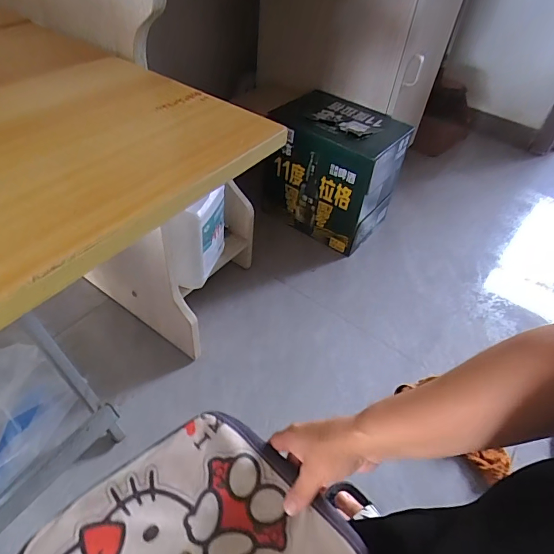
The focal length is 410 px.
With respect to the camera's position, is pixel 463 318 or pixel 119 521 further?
pixel 463 318

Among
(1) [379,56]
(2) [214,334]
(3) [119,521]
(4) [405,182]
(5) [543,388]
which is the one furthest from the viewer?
(4) [405,182]

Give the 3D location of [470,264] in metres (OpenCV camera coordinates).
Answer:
(0.508, -0.034, 1.080)

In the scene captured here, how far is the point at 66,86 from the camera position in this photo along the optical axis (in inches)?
14.14

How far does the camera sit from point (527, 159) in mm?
1499

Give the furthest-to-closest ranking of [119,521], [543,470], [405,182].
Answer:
[405,182], [119,521], [543,470]

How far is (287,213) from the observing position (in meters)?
1.117

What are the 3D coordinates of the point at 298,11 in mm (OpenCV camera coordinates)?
(32, -393, 609)

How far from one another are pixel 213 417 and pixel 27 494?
12.46 inches

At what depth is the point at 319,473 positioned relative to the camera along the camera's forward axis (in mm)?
386

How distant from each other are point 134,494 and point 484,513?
1.021 feet

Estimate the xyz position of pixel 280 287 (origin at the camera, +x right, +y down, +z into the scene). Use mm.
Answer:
(9, 23, 951)

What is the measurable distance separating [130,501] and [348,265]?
74.5 cm

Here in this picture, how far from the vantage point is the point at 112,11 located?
40.9 cm

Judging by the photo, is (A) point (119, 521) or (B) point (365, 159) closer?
(A) point (119, 521)

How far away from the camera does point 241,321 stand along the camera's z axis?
865 mm

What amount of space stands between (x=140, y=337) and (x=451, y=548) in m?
0.707

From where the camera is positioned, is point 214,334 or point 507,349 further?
point 214,334

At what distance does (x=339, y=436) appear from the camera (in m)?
0.385

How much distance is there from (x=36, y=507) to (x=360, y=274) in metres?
0.766

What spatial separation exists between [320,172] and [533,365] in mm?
697

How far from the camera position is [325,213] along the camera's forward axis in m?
1.010

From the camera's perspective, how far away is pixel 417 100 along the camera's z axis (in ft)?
3.333
